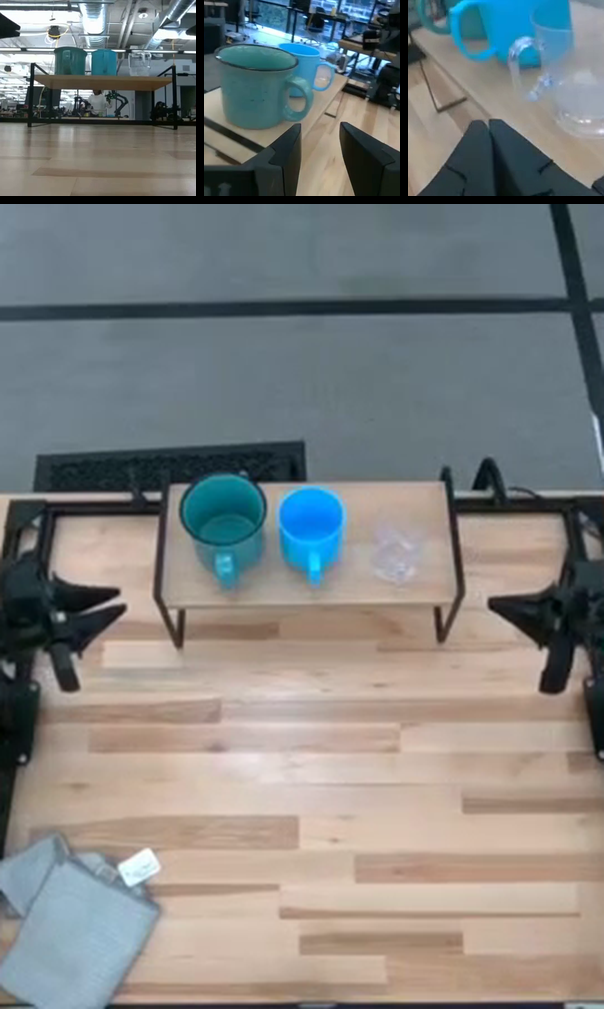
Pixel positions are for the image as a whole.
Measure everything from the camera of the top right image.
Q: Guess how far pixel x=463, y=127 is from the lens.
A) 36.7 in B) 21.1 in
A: B)
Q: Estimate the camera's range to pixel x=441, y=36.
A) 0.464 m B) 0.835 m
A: A)
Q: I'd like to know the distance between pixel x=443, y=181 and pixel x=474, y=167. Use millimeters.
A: 9 mm
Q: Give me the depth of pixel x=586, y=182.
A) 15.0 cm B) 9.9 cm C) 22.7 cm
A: C)
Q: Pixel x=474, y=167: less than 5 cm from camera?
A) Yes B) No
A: B)
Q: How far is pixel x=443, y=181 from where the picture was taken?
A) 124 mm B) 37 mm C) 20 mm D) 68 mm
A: D)
